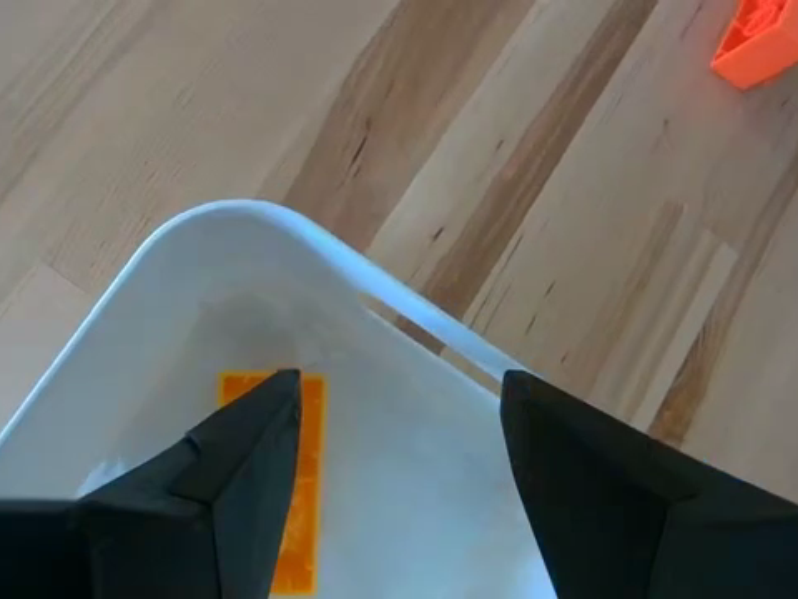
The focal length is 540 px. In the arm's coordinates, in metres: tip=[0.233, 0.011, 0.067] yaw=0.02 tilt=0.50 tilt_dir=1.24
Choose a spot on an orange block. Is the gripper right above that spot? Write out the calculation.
Orange block: pixel (777, 30)
Spot straight below the gripper: (347, 387)
Error right in the image ≈ 0.164 m
Error up in the image ≈ 0.135 m
Image right, in the arm's axes = (cos(yaw), sin(yaw)) = (cos(0.02), sin(0.02)) = (1.000, 0.020)
Image up, in the arm's axes = (-sin(yaw), cos(yaw)) = (-0.020, 1.000)
Move = error right × image right + error up × image up = 0.164 × (1.000, 0.020) + 0.135 × (-0.020, 1.000) = (0.161, 0.138) m
Target = tip + move = (0.233, 0.011) + (0.161, 0.138) = (0.394, 0.149) m
Length of the move = √(0.161² + 0.138²) = 0.212 m
Lined up (within 0.02 m)? 0.212 ≥ 0.02, so no
